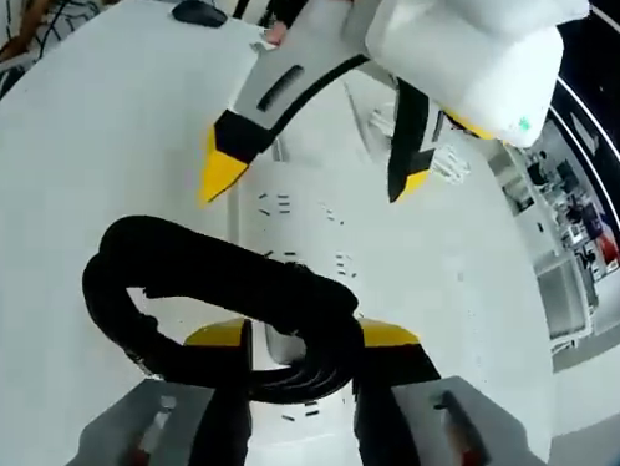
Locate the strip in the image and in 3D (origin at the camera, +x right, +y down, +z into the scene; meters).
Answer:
[304,216], at (-0.004, -0.012, 0.194)

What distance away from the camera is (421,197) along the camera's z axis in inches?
14.36

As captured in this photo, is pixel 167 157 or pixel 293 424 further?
pixel 167 157

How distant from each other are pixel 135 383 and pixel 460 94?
201mm

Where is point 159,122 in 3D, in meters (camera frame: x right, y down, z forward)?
(-0.139, -0.099, 0.199)

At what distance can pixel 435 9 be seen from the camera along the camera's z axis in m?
0.04

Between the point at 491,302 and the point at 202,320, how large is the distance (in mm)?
426

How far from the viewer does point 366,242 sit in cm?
26.2

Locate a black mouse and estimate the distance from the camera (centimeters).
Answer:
[198,13], 28.9 centimeters

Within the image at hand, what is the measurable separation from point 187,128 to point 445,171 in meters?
0.41

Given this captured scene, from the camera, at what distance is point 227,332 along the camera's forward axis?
9.6cm

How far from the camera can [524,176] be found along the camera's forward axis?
1723mm

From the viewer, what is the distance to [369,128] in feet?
1.25

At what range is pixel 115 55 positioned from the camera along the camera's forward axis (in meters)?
0.20

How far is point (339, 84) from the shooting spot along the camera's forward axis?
1.363 ft

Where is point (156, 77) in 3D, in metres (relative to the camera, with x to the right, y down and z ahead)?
(-0.171, -0.168, 0.217)

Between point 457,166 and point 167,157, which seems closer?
point 167,157

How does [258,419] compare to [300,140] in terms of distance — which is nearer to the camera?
[258,419]

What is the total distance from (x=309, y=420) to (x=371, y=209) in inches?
8.76

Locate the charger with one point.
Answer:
(204, 264)
